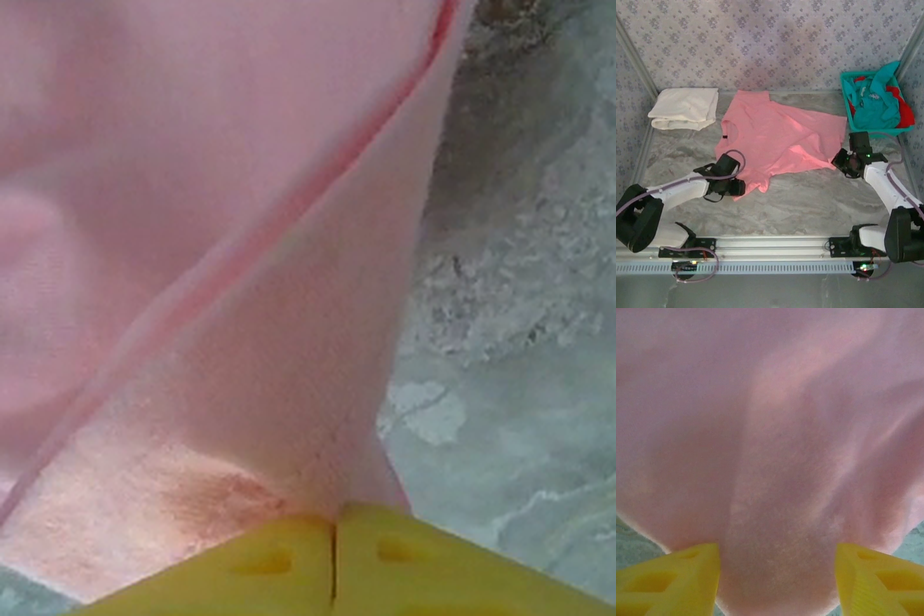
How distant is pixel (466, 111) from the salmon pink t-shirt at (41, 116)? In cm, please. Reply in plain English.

That's roughly 9.1 centimeters.

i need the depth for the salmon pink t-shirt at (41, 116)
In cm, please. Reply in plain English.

19.1 centimeters or so.

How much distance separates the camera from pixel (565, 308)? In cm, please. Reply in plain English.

Looks like 15.8 centimeters.

